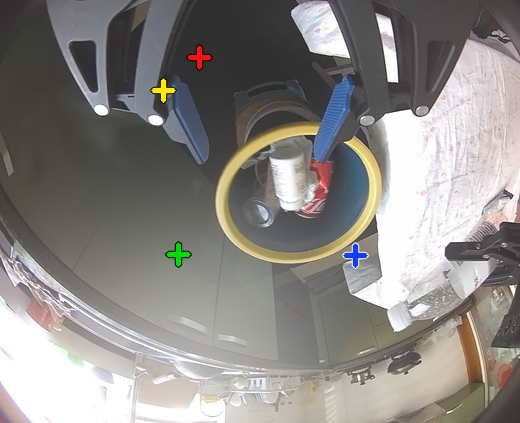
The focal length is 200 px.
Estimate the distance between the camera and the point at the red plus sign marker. 56 centimetres.
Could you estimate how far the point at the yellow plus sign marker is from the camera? 6 centimetres.
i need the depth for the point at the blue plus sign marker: 131 centimetres.
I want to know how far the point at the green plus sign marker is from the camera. 49 centimetres.
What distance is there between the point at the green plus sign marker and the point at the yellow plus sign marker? 49 centimetres.
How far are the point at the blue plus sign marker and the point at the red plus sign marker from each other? 148 centimetres.
